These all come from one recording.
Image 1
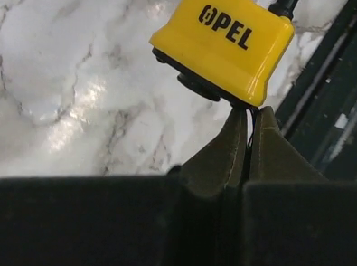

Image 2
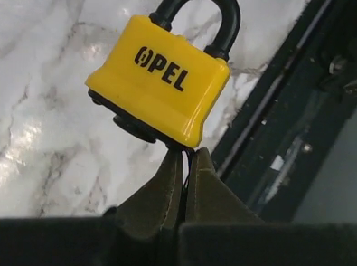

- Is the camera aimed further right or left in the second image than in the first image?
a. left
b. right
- b
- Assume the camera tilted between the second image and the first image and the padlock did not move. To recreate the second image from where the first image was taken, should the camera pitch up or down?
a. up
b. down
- a
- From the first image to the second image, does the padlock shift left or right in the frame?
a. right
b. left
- b
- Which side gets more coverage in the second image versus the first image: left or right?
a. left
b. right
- b
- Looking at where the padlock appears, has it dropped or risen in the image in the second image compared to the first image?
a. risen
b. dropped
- b
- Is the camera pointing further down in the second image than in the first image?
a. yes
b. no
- b
